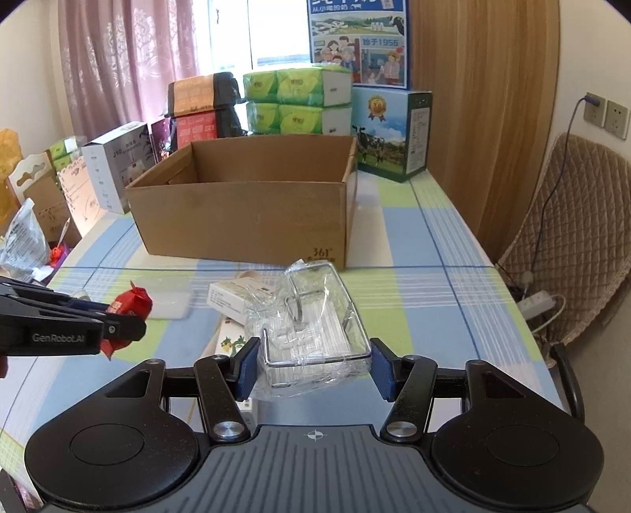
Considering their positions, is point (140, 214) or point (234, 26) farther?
point (234, 26)

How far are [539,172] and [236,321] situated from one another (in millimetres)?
993

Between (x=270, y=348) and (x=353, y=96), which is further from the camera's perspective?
(x=353, y=96)

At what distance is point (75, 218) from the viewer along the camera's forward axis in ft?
3.06

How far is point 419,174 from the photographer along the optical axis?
2.108ft

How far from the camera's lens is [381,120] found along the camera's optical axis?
54.6 centimetres

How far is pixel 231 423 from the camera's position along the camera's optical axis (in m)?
0.06

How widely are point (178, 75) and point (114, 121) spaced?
532 mm

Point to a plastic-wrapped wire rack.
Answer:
(316,328)

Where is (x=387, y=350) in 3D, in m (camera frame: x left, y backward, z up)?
(-0.029, -0.113, -0.031)

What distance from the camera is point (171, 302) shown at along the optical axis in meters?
0.36

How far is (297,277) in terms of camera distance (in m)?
0.16

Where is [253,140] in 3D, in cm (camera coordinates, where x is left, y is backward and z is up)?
(11.4, -49.5, 24.3)

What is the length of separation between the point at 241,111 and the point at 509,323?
0.69 metres

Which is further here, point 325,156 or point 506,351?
point 325,156

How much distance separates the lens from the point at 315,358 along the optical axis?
0.414ft

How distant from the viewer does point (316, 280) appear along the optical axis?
158 millimetres

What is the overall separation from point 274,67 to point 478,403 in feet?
2.23
